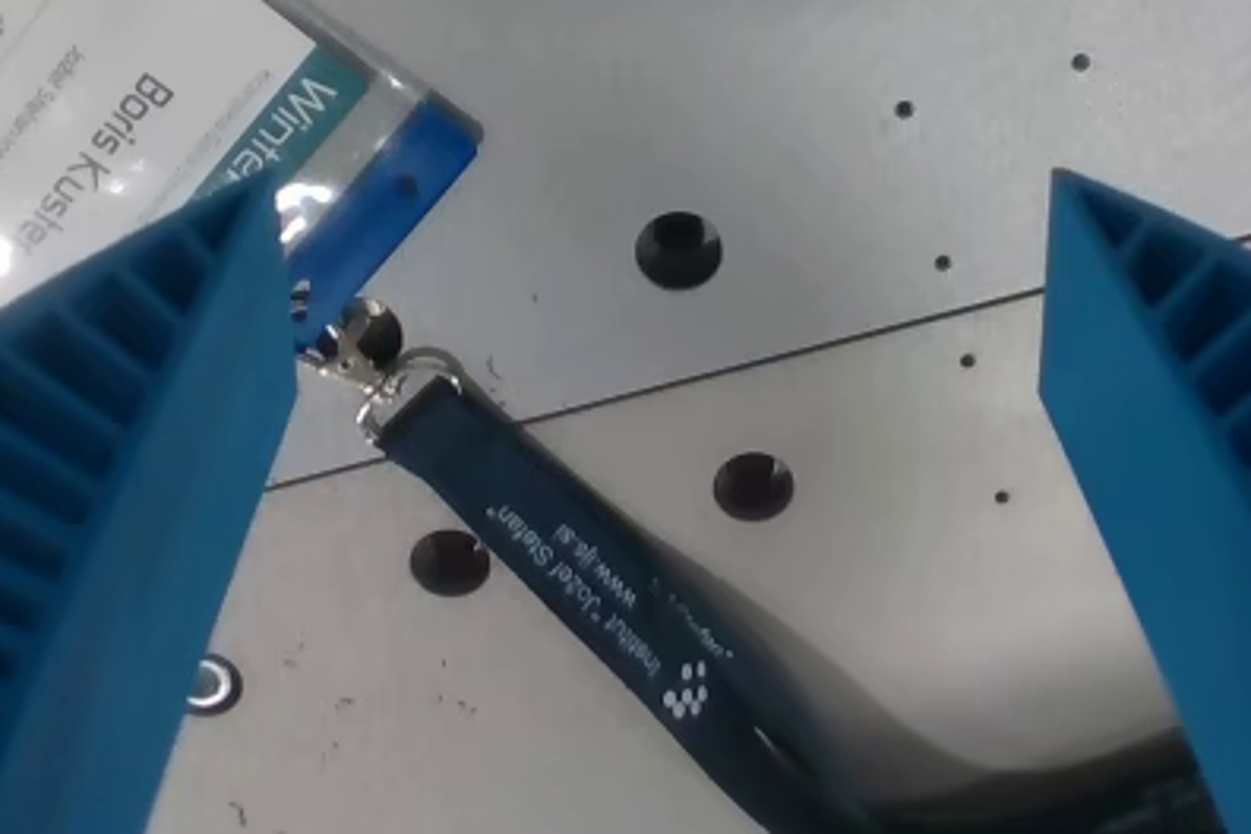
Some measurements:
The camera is 357 mm above the table.
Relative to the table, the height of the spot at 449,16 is 0 mm.
